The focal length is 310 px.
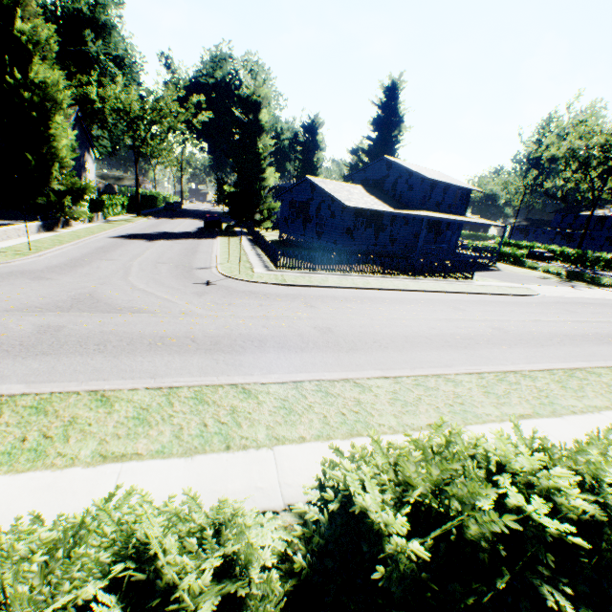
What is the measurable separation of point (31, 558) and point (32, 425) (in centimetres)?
299

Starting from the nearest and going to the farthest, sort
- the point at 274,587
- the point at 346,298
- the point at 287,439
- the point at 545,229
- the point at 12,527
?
the point at 274,587 → the point at 12,527 → the point at 287,439 → the point at 346,298 → the point at 545,229

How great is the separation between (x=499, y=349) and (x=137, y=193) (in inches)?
1697

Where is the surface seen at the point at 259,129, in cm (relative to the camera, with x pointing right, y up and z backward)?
(-524, 1993, -3456)

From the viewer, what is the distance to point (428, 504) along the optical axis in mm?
3467

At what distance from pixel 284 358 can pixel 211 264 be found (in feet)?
39.8

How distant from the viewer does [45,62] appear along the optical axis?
69.7ft

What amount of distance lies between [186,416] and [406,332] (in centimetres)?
834

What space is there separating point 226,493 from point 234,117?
6447 centimetres

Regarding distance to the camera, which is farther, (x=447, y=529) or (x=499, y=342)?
(x=499, y=342)

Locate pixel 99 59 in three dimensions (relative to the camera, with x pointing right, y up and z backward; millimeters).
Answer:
(-24244, 28969, -36000)

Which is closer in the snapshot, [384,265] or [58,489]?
[58,489]

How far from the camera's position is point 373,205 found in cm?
2786

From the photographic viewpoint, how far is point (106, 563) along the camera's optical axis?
2658 millimetres

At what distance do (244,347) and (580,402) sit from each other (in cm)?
890

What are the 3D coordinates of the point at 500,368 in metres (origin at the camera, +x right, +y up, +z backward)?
(5.97, -1.92, -9.39)

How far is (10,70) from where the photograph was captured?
19297mm

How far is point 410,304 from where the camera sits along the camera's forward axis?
1512 cm

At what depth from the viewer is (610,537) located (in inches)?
139

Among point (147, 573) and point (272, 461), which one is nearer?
point (147, 573)

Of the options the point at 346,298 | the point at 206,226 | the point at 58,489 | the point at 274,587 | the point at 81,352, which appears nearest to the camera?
the point at 274,587

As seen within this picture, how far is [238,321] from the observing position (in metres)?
10.5

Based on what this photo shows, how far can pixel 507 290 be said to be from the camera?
21094 mm
